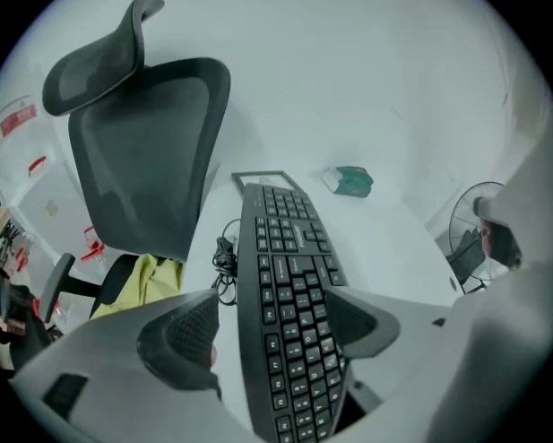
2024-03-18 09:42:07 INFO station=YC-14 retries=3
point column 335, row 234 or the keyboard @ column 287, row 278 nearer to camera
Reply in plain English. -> Comparing how far point column 335, row 234 and the keyboard @ column 287, row 278 are from the camera, the nearer is the keyboard @ column 287, row 278.
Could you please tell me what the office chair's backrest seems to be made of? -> It seems to be made of dark mesh in a plastic frame.
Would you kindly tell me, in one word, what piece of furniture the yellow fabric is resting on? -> Chair
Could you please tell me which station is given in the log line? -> Station YC-14
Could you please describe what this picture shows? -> A wide-angle view from between two gripper fingers shows a black keyboard with a bundled cable on a white table, with a dark mesh-backed office chair, a fan and some boxes or bins around it.
